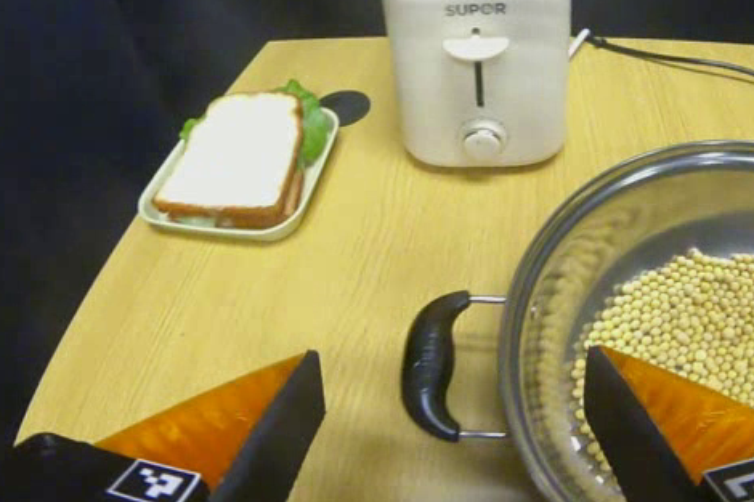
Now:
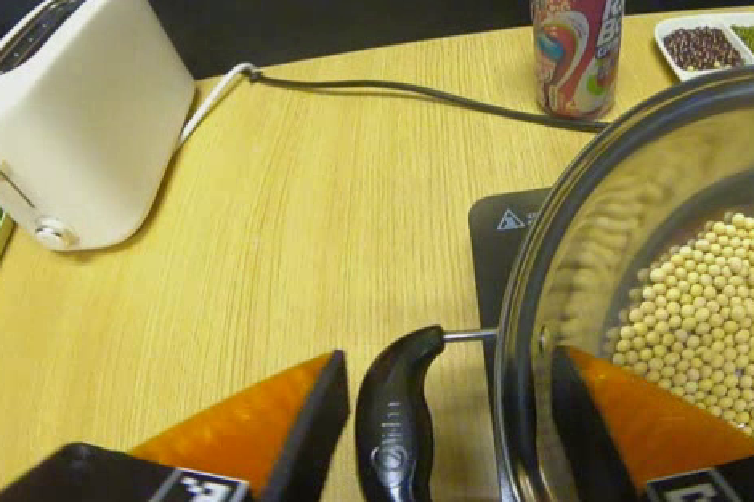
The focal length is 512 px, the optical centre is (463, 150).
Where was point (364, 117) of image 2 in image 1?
[724, 89]
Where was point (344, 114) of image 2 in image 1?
[704, 84]
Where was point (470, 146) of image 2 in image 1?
out of view
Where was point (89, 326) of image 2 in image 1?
[509, 240]
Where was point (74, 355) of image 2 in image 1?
[494, 270]
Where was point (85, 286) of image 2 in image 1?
[487, 201]
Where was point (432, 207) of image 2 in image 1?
out of view
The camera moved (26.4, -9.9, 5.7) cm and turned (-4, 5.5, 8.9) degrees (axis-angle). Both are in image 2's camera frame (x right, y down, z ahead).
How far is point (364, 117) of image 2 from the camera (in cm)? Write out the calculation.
Match in image 1: (724, 89)
Lens distortion: too large to triangulate
Depth by eye ≈ 39.2 cm
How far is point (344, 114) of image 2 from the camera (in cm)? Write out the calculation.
Match in image 1: (704, 84)
Lens distortion: too large to triangulate
Depth by eye ≈ 39.8 cm
